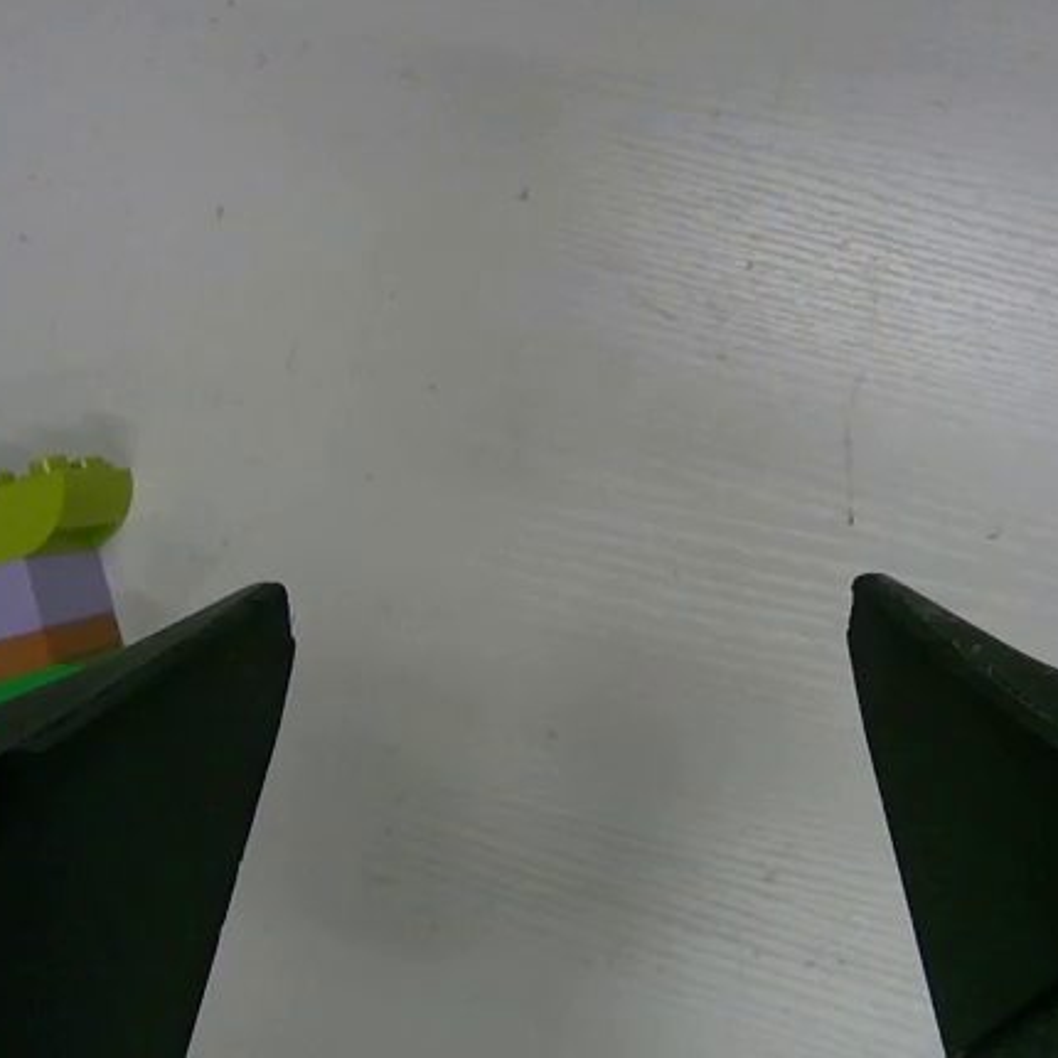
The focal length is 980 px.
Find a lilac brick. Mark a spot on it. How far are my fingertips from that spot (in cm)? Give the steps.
Where the fingertips would meet: at (568, 600), depth: about 14.9 cm
Lilac brick: at (20, 596), depth: about 24.8 cm
Ahead = object depth - fingertip depth = 24.8 - 14.9 = 9.9 cm
Right of the fingertips: about -14.5 cm
Down from the fingertips: about 1.2 cm
Straight-line distance = sqrt(ahead^2 + right^2 + down^2) = sqrt(9.9^2 + (-14.5)^2 + 1.2^2) = 17.6 cm
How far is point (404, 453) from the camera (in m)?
0.269
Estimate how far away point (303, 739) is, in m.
0.272
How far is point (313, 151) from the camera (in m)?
0.271
